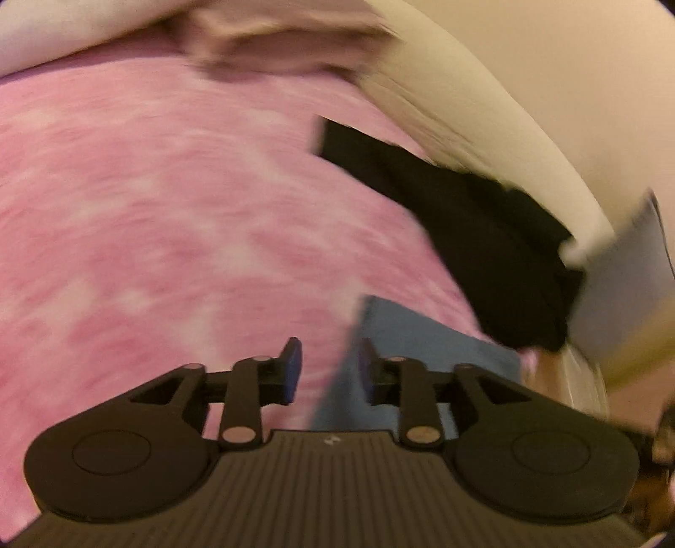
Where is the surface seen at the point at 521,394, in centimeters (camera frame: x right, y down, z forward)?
(5.3, 3.5, 7.1)

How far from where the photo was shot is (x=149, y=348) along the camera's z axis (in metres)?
0.202

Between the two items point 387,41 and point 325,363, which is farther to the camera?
point 387,41

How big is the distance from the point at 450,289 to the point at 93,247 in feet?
1.482

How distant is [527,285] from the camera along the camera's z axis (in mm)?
462

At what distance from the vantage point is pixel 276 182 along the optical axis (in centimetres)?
37.4

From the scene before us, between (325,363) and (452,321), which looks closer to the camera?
(325,363)

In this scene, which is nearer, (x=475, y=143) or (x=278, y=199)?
(x=278, y=199)

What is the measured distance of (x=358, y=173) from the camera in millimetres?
482

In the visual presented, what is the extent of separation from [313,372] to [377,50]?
756 mm

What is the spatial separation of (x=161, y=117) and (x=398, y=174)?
1.249 feet

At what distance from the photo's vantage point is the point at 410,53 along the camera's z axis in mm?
617

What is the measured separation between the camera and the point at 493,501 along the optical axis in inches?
1.49

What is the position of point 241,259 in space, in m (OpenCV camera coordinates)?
(-0.088, -0.010, 0.292)

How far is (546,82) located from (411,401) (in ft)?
3.040

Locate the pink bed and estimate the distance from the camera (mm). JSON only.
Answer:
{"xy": [168, 219], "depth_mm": 267}

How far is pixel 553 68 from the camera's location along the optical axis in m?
0.546

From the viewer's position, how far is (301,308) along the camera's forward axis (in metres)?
0.299
